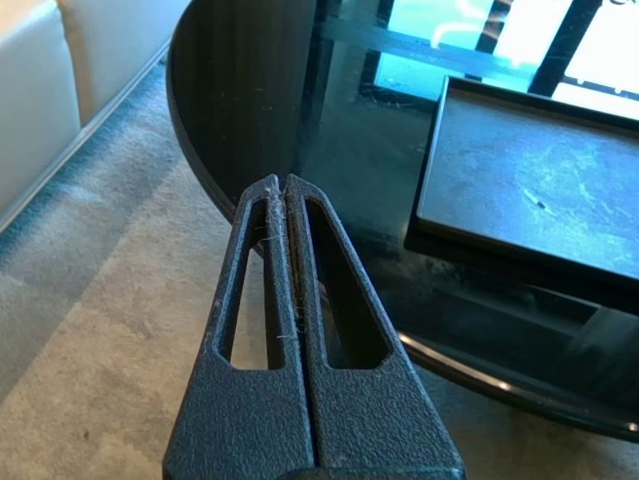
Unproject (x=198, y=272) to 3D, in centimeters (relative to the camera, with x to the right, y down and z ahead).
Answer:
(-22.0, 6.0, 99.3)

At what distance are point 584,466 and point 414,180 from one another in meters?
0.565

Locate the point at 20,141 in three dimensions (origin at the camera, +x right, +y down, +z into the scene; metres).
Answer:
(-0.465, -0.152, 0.815)

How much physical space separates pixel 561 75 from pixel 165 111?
85.6 centimetres

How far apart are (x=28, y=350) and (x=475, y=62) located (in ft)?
2.534

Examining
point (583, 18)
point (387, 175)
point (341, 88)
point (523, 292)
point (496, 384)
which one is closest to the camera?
point (496, 384)

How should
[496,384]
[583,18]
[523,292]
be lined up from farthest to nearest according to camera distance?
[583,18], [523,292], [496,384]

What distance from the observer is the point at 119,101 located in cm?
109.7

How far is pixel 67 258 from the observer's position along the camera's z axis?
0.976 metres

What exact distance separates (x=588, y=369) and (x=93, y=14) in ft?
2.872

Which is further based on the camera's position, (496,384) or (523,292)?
(523,292)

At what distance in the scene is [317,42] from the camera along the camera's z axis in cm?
71.9

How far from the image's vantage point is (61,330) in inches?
34.38

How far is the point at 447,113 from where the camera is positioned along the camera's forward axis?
641mm

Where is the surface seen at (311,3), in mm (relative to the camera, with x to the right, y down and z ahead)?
(-13, -331, 790)

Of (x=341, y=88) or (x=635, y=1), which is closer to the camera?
(x=341, y=88)

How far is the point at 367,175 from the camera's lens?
22.03 inches

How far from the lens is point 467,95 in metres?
0.670

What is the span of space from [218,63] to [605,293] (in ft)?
1.512

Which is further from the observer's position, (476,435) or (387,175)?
(476,435)

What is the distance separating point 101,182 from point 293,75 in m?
0.618

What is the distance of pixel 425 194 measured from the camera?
547mm

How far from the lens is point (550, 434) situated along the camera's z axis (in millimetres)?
896
